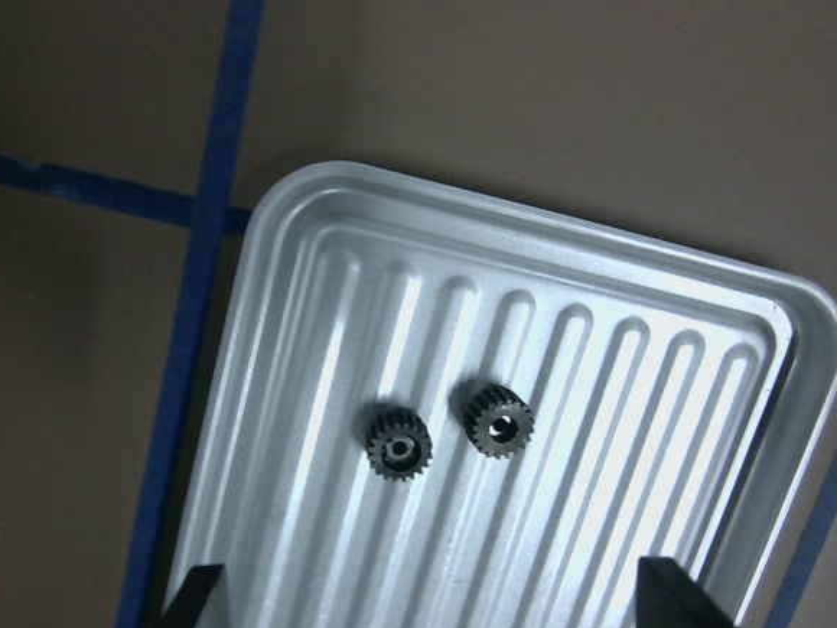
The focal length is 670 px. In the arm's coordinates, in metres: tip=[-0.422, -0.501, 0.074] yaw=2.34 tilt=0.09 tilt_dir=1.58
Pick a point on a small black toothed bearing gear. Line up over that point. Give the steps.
Small black toothed bearing gear: at (498, 420)
Where the gripper would land: (400, 470)
Gap right in the image ≈ 0.035 m
Gap up in the image ≈ 0.015 m
Image right, in the arm's axes = (cos(yaw), sin(yaw)) = (cos(2.34), sin(2.34)) = (-0.696, 0.718)
Image up, in the arm's axes = (-sin(yaw), cos(yaw)) = (-0.718, -0.696)
Move = gap right * image right + gap up * image up = 0.035 * (-0.696, 0.718) + 0.015 * (-0.718, -0.696) = (-0.035, 0.015) m
Target = tip + move = (-0.422, -0.501) + (-0.035, 0.015) = (-0.457, -0.486) m
Distance to move = sqrt((-0.035)^2 + 0.015^2) = 0.038 m
Already lined up (within 0.02 m)? 0.038 >= 0.02, so no
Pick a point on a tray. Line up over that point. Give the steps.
Tray: at (674, 368)
Where the gripper would land: (400, 470)
Gap right in the image ≈ 0.099 m
Gap up in the image ≈ 0.030 m
Image right, in the arm's axes = (cos(yaw), sin(yaw)) = (cos(2.34), sin(2.34)) = (-0.696, 0.718)
Image up, in the arm's axes = (-sin(yaw), cos(yaw)) = (-0.718, -0.696)
Move = gap right * image right + gap up * image up = 0.099 * (-0.696, 0.718) + 0.030 * (-0.718, -0.696) = (-0.090, 0.050) m
Target = tip + move = (-0.422, -0.501) + (-0.090, 0.050) = (-0.512, -0.451) m
Distance to move = sqrt((-0.090)^2 + 0.050^2) = 0.103 m
Already lined up (within 0.02 m)? 0.103 >= 0.02, so no
